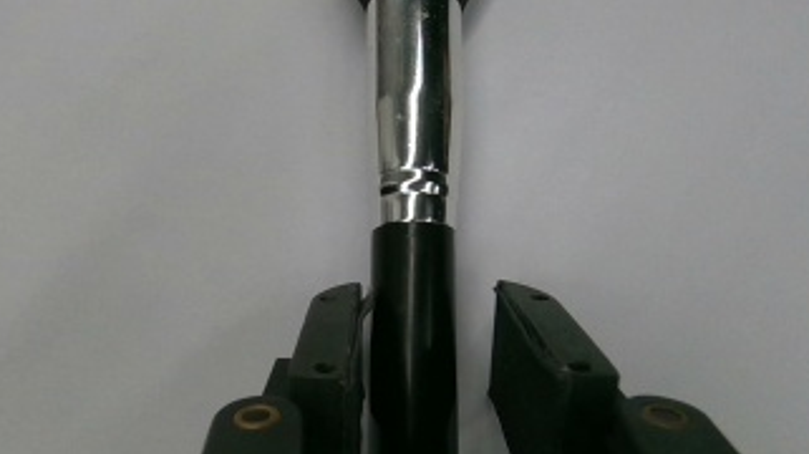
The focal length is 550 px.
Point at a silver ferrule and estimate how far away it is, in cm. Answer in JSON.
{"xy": [414, 21], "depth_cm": 9.2}
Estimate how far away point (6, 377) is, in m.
0.117
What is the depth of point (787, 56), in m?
0.120
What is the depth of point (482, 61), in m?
0.125
